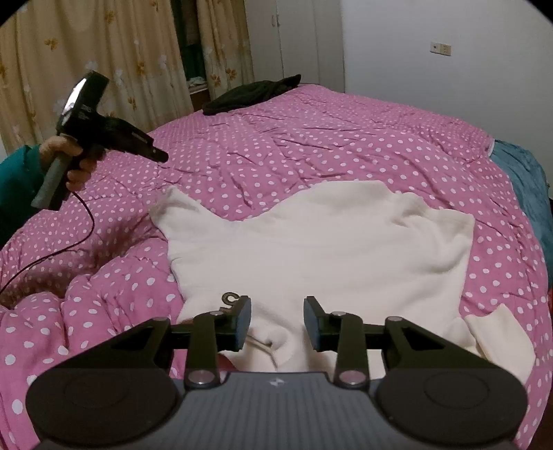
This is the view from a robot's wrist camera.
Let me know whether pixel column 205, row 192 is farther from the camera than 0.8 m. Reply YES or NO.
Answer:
NO
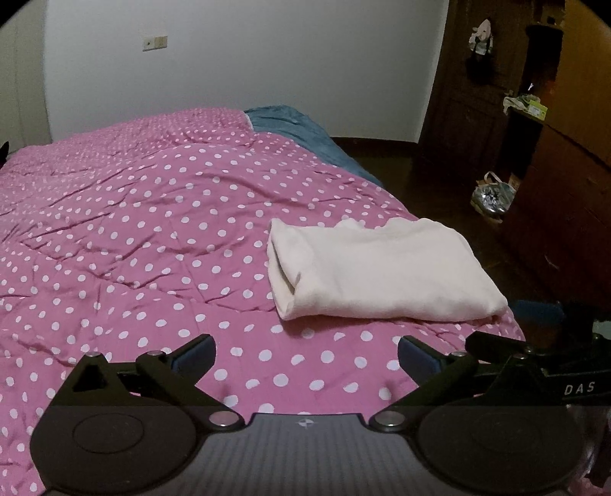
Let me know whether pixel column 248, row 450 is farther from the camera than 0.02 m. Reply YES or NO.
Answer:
YES
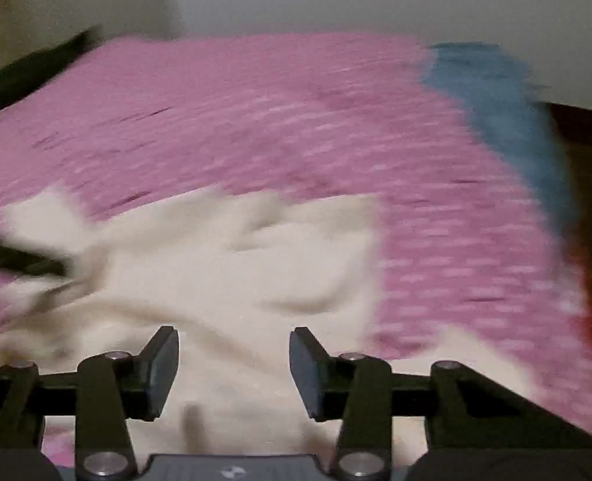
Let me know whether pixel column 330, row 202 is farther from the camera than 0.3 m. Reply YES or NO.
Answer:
YES
